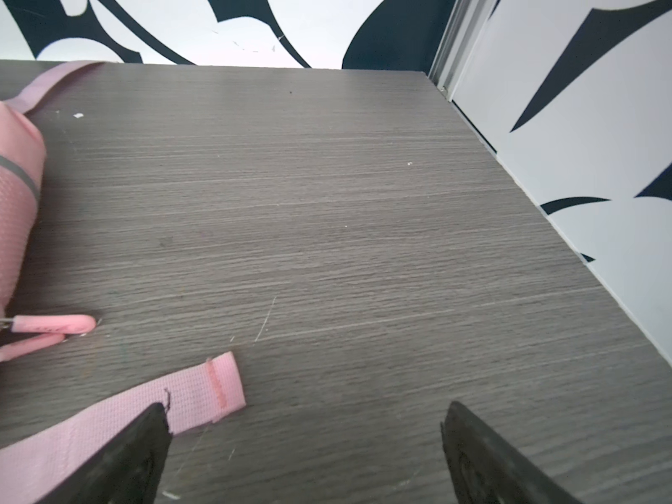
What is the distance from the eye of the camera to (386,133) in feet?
1.008

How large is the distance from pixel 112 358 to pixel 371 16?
43.9cm

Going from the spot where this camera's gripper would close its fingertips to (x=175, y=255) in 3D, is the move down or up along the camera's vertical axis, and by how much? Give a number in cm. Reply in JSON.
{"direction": "up", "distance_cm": 4.8}

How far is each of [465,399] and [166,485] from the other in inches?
5.71

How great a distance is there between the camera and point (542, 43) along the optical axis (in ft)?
1.109

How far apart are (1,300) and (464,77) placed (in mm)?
529

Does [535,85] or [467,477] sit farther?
[535,85]

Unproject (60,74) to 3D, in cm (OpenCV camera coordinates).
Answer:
(-29.4, -17.7, 27.7)

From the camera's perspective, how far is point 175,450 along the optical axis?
11.8cm

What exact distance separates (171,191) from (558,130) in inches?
15.53

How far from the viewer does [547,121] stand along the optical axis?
0.340 metres

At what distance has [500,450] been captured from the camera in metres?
0.074

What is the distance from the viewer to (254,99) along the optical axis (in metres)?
0.311

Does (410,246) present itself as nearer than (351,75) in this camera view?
Yes

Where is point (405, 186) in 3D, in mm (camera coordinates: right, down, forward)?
(60, -54, 257)

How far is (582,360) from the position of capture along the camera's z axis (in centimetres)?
18.4

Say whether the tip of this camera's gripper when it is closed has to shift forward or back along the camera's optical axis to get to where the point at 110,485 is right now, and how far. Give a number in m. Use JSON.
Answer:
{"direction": "back", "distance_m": 0.032}

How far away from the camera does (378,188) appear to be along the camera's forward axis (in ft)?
0.816

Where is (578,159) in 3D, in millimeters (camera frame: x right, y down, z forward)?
(247, -89, 314)

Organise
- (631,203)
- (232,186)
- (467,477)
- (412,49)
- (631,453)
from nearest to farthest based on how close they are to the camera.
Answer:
(467,477) < (631,453) < (232,186) < (631,203) < (412,49)

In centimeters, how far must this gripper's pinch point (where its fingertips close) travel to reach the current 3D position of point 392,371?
7.4

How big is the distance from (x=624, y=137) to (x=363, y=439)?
0.340m

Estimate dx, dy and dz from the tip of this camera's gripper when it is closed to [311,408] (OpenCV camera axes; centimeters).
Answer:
(-0.3, 2.1, 4.4)

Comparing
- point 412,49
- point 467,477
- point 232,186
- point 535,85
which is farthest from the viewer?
point 412,49

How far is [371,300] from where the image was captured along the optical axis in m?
0.180

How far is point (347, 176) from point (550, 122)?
0.838 ft

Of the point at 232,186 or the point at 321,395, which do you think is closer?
the point at 321,395
